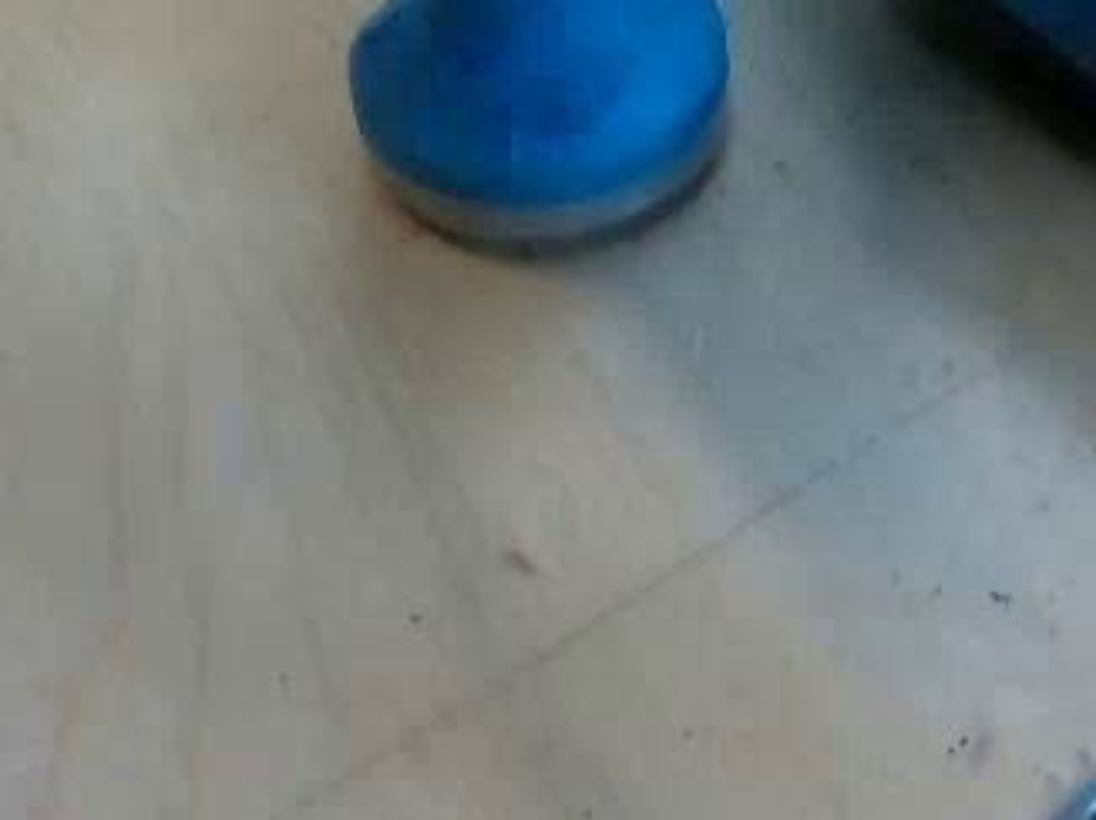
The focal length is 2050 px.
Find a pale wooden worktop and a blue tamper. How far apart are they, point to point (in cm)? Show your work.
Pale wooden worktop: at (163, 707), depth ≈ 23.4 cm
Blue tamper: at (536, 68), depth ≈ 25.5 cm
Offset in the image plane ≈ 9.0 cm
Depth offset = 25.5 - 23.4 = 2.1 cm
Total distance = sqrt(offset in the image plane^2 + depth offset^2) = sqrt(9.0^2 + 2.1^2) = 9.2 cm
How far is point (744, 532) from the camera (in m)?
0.243
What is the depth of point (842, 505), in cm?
24.4
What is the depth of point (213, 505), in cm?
25.0
